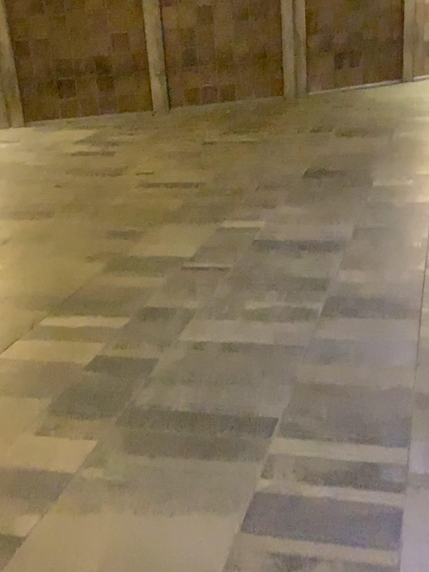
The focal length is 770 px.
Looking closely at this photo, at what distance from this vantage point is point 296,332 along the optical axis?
348cm

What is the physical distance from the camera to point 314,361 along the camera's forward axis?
126 inches

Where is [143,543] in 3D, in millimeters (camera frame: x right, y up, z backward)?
(-202, -729, -2179)

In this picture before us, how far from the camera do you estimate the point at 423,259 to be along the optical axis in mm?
4242

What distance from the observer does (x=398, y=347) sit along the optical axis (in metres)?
3.25

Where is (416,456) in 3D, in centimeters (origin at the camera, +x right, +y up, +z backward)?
(65, -55, -249)

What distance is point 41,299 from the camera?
4.10 m

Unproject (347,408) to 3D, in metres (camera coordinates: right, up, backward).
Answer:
(0.48, -0.45, -2.81)

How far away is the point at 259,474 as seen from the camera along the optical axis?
2468mm

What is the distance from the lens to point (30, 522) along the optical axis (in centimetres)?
231

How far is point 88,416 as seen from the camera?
290 centimetres

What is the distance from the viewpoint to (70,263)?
15.2 feet

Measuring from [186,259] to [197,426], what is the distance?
6.17ft
